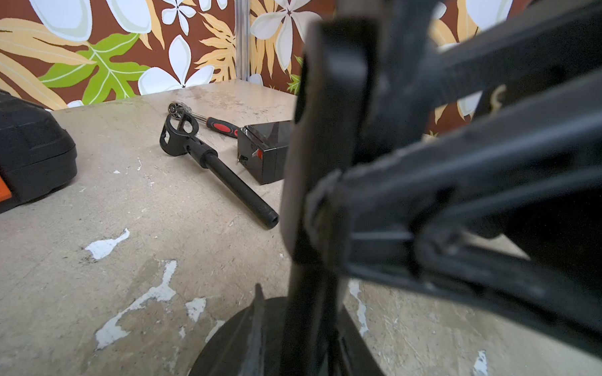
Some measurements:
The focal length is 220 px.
What's nearer the camera in this picture, the spot at (201, 284) or the spot at (223, 166)? -> the spot at (201, 284)
I want to know how far the small black box at (262, 153) is from the camera. [inches] -> about 10.1 inches
What is the depth value of the slim pole at (230, 176) in inches? -> about 9.7 inches
When you look at this picture and think about how far things are from the camera, which would you say is nearer, the spot at (152, 85) or the spot at (106, 207)? -> the spot at (106, 207)
Tell me which of the spot at (109, 50) and the spot at (173, 81) is more distant from the lens. -> the spot at (173, 81)
